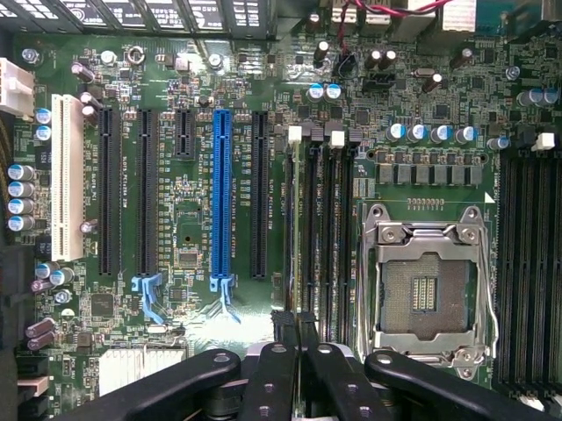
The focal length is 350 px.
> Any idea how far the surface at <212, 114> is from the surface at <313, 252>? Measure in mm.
95 millimeters.
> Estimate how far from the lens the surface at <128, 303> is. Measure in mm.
193 millimeters.
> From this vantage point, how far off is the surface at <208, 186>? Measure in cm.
19.3 centimeters.
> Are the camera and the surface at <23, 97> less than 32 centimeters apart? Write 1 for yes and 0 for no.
1
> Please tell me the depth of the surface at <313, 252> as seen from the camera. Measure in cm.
19.5 centimeters.
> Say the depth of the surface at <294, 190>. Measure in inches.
7.5 inches.
